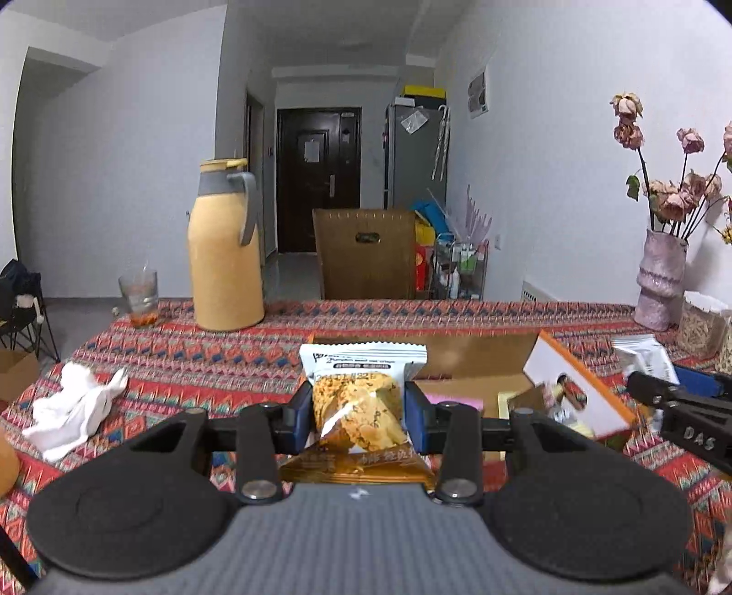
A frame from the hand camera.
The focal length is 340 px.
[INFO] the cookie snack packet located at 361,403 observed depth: 13 cm
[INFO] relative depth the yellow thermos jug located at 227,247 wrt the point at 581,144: -49 cm
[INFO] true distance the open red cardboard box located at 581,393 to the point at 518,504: 38 cm
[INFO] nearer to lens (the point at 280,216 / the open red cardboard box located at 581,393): The open red cardboard box located at 581,393
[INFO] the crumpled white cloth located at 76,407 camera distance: 30 cm
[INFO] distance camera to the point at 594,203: 103 cm
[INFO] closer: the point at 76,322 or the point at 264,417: The point at 264,417
